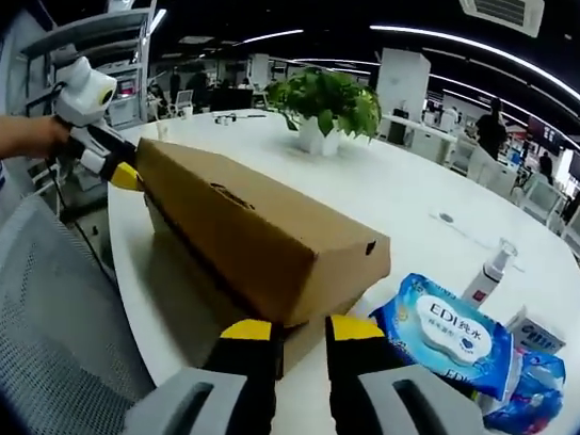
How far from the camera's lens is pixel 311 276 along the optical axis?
3.87 inches

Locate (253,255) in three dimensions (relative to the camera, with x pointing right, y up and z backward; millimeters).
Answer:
(-19, -19, -112)

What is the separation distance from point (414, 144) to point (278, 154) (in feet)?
9.12

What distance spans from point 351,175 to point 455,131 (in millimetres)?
5191

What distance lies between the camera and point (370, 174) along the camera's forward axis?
615 millimetres

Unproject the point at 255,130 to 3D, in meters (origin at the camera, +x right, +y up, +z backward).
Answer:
(-0.161, 0.395, -0.963)

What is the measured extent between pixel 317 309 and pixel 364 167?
0.62 m

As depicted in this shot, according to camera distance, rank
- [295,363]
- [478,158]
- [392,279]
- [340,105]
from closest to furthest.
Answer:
[295,363]
[392,279]
[340,105]
[478,158]

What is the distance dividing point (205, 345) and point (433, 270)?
0.33 meters

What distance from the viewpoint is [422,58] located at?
3673 millimetres

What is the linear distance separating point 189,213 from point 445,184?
2.590ft

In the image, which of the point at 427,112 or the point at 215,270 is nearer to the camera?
the point at 215,270

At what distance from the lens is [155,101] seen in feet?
13.47

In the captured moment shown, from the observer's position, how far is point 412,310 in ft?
0.62

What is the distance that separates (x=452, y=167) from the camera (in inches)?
93.48

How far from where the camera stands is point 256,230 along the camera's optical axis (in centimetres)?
11.3

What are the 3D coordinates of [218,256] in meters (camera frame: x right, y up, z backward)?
(-0.042, -0.023, -0.126)

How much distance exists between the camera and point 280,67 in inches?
219.53

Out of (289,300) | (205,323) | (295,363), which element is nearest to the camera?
(289,300)

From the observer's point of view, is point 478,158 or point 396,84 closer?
point 478,158

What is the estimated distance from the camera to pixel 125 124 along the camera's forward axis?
156.0 cm

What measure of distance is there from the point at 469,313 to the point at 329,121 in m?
0.55

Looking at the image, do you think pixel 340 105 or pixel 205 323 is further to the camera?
pixel 340 105
